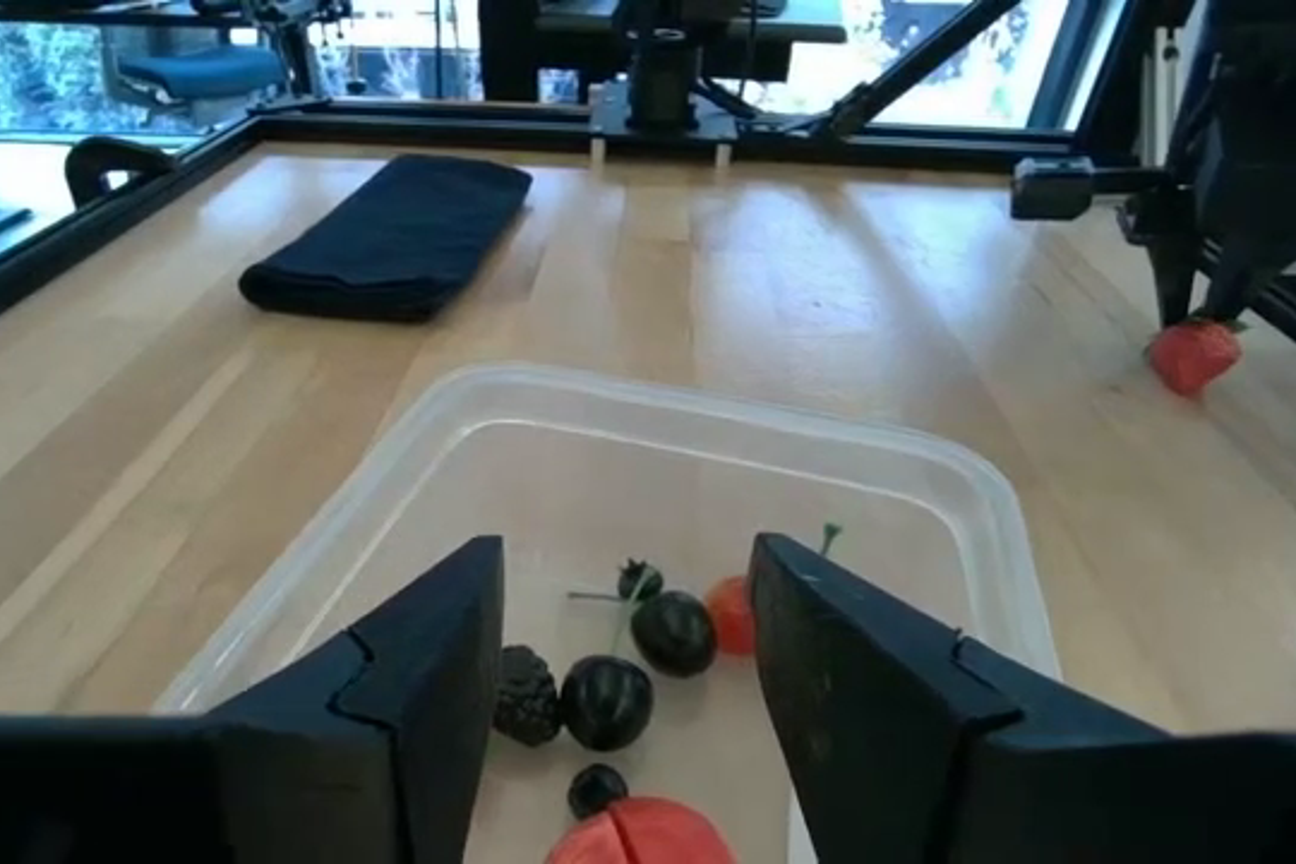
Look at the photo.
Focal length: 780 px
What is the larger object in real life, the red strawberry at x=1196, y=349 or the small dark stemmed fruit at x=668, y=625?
red strawberry
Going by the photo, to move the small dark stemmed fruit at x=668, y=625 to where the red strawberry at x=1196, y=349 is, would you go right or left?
right
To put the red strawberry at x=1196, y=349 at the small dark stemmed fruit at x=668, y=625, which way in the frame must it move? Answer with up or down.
down
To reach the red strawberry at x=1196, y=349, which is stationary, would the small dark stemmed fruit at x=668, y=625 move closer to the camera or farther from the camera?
farther
